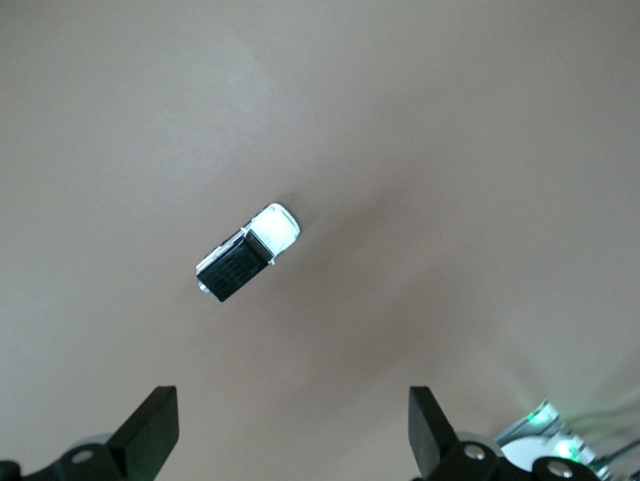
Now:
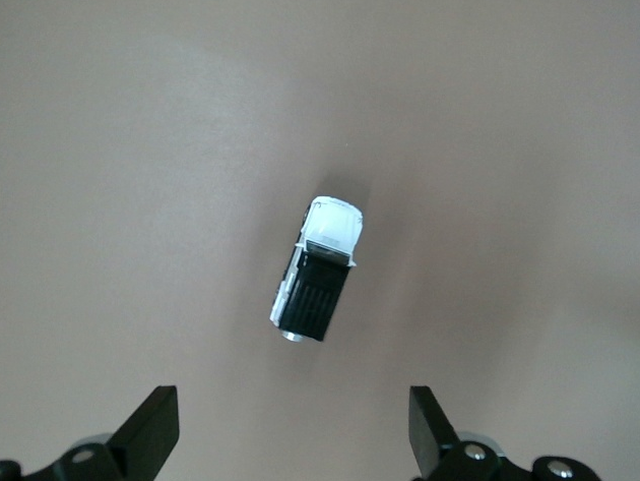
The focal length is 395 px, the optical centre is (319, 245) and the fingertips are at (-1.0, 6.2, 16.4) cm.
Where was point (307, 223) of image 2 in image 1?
[257, 217]
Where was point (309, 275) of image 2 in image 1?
[237, 254]
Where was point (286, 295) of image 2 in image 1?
[215, 258]
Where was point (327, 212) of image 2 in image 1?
[275, 218]
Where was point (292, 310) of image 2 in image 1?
[212, 270]
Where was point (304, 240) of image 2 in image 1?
[248, 228]
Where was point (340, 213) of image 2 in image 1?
[284, 224]
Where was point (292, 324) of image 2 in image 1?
[207, 279]
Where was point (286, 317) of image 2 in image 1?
[206, 273]
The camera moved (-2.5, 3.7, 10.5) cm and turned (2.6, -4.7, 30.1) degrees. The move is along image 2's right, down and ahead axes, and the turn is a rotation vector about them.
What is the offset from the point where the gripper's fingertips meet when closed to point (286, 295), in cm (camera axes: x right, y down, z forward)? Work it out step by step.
Match in image 1: (215, 258)
Lens distortion: small
Without the rotation = (215, 258) rotated by (-2.6, 4.7, -30.1) degrees = (272, 316)
Disparity in y = 316 - 295 = 21 px
Pixels from centre = 316 - 245 = 71 px
Depth = (focal length × move down - pixels from centre × move ahead) / disparity = (395 × 3.7 - 71 × 10.5) / 21 = (1461.5 - 745.5) / 21 = 716 / 21 = 34.1 cm
Right of the camera = (x - centre x) × depth / focal length = (286 - 319) × 34.1 / 395 = -2.8 cm
Down from the camera = (y - centre y) × depth / focal length = (295 - 245) × 34.1 / 395 = 4.3 cm
From the fingertips = (right, down, depth) - fingertips = (-2.8, 4.3, 34.1) - (-1.0, 6.2, 16.4) = (-1.8, -1.9, 17.7) cm
Between the fingers? no
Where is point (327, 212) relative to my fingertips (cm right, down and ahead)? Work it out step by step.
Match in image 1: (275, 218)
Lens distortion: small
Without the rotation = (275, 218) rotated by (-2.6, 4.7, -30.1) degrees = (303, 252)
Disparity in y = 252 - 212 = 40 px
Pixels from centre = 252 - 245 = 7 px
Depth = (focal length × move down - pixels from centre × move ahead) / disparity = (395 × 3.7 - 7 × 10.5) / 40 = (1461.5 - 73.5) / 40 = 1388 / 40 = 34.7 cm
Right of the camera = (x - centre x) × depth / focal length = (327 - 319) × 34.7 / 395 = 0.7 cm
Down from the camera = (y - centre y) × depth / focal length = (212 - 245) × 34.7 / 395 = -2.9 cm
From the fingertips = (right, down, depth) - fingertips = (0.7, -2.9, 34.7) - (-1.0, 6.2, 16.4) = (1.7, -9.1, 18.3) cm
Between the fingers? no
